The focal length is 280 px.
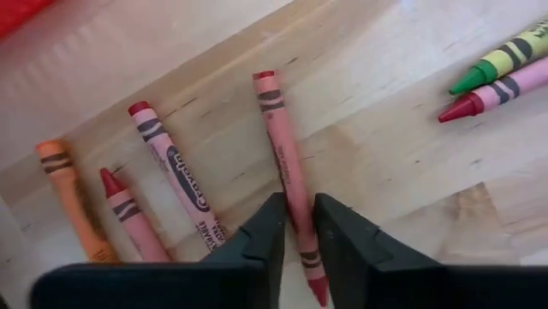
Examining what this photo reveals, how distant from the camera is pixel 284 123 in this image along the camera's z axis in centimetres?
9.8

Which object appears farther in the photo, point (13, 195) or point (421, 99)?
point (13, 195)

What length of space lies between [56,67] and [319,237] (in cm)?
12.5

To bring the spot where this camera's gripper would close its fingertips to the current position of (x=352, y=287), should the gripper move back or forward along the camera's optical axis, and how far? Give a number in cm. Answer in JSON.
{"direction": "back", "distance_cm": 4.1}

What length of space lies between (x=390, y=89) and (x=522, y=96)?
0.144 ft

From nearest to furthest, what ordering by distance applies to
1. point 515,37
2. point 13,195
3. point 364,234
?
1. point 364,234
2. point 515,37
3. point 13,195

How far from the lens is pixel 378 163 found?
0.339ft

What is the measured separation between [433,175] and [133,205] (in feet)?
0.388

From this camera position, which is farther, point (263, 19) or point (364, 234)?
point (263, 19)

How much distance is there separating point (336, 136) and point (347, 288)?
0.173 feet

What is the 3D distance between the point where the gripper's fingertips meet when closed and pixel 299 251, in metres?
0.019

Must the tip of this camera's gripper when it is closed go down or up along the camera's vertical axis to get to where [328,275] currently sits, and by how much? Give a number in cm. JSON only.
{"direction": "down", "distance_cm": 1.8}

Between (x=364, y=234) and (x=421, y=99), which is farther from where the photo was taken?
(x=421, y=99)

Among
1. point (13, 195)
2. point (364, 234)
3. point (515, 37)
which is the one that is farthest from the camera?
point (13, 195)

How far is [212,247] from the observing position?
0.361ft

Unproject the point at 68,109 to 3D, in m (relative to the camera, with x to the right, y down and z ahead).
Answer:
(-0.087, -0.020, 0.114)

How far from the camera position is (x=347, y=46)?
0.099m

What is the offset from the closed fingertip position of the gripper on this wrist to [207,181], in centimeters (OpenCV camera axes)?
(-3.8, -0.9, 0.2)

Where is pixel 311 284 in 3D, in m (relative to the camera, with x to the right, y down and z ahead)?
(0.014, 0.050, 0.108)

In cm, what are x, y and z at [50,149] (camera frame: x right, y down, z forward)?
(-9.3, -0.3, 11.3)

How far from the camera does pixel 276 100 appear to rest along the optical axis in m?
0.096

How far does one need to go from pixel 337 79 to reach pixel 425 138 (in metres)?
0.038

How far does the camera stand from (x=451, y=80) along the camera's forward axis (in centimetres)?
9.6

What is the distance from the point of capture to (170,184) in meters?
0.114

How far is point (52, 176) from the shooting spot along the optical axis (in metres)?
0.113

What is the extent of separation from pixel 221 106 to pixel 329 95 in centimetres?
4.1

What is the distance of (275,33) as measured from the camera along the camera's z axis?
0.101 metres
